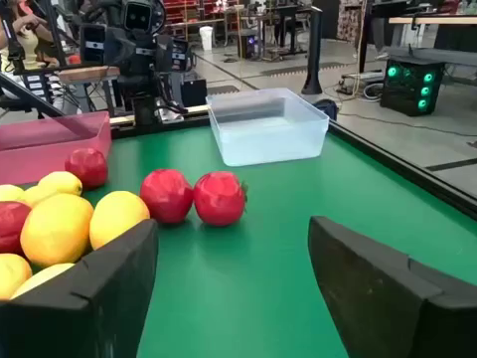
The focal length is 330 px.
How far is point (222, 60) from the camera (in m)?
5.200
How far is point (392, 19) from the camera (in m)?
2.746
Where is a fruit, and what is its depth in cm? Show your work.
Position in the image: (121, 212)
Opposite edges: (90, 229), (139, 199)
Size in the image = sqrt((139 - 90)^2 + (229 - 199)^2) = 57 px
True size: about 6.3 cm
Distance from the camera = focal length * true size / size in the image = 330 * 6.3 / 57 = 36.5 cm
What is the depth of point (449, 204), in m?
0.417
